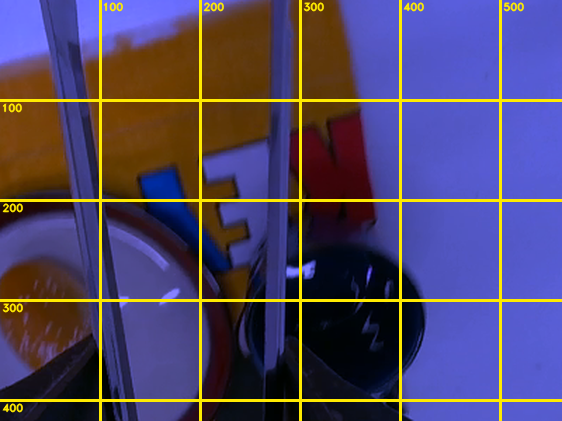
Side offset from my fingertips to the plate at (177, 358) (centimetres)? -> 2.0 centimeters to the left
